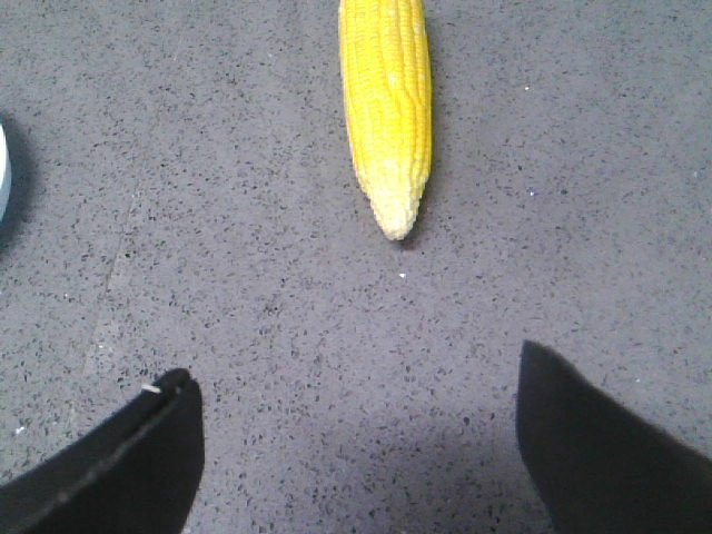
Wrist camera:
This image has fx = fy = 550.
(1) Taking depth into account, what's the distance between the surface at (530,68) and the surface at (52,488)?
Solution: roughly 0.350 metres
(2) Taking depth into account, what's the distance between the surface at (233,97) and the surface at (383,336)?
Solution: roughly 0.184 metres
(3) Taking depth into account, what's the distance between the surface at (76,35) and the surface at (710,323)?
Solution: roughly 0.418 metres
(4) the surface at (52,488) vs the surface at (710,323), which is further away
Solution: The more distant is the surface at (710,323).
